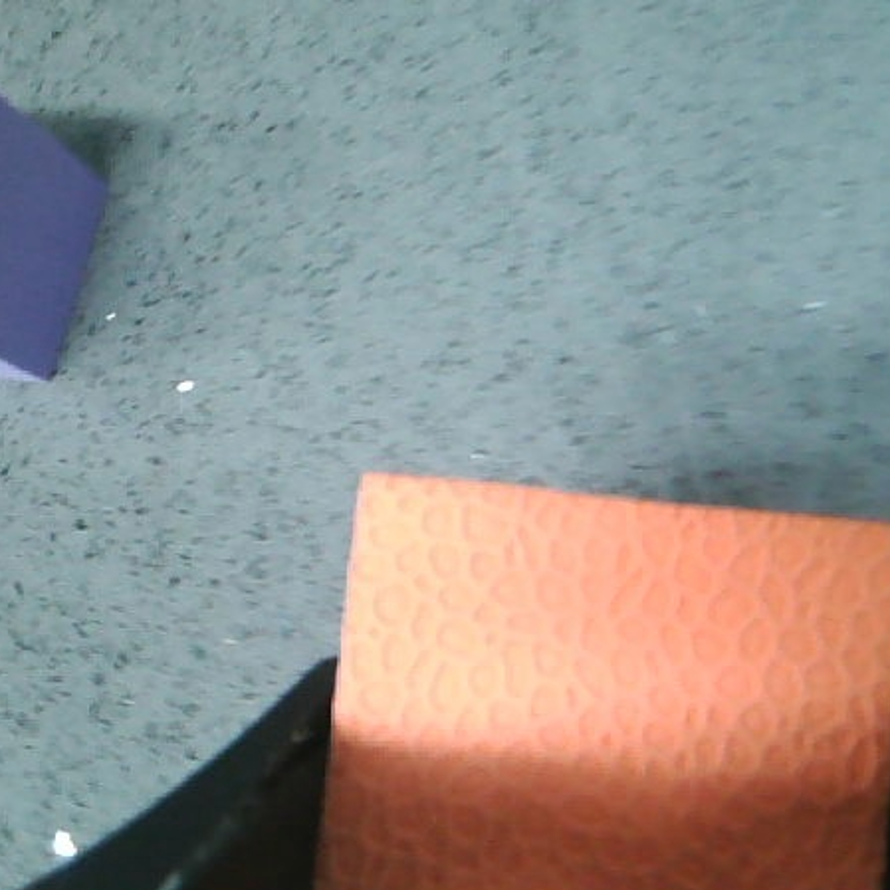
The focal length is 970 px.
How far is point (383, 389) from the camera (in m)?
0.245
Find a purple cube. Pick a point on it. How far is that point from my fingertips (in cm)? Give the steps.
Where the fingertips would meet: pixel (613, 720), depth ≈ 11.7 cm
Purple cube: pixel (16, 219), depth ≈ 23.9 cm
Ahead = object depth − fingertip depth = 23.9 − 11.7 = 12.2 cm
Right of the fingertips ≈ -14.1 cm
Down from the fingertips ≈ -8.9 cm
Straight-line distance = √(ahead² + right² + down²) = √(12.2² + (-14.1)² + (-8.9)²) = 20.7 cm
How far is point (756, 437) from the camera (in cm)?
22.6
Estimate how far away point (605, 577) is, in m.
0.100
